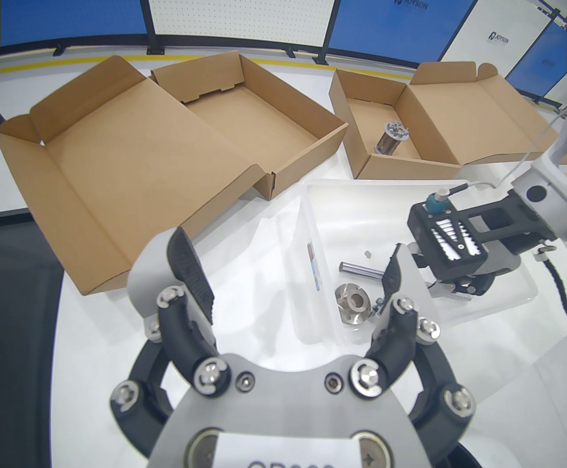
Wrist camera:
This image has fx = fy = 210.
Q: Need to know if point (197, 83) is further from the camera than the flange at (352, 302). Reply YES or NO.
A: YES
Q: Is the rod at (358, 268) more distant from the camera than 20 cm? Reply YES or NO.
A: YES
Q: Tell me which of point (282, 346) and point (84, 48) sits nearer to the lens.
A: point (282, 346)
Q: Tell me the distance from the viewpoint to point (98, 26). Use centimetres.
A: 116.7
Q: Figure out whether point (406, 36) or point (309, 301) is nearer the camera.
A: point (309, 301)
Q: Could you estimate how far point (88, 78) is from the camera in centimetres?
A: 29.8
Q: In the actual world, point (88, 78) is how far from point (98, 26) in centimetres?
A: 162.3
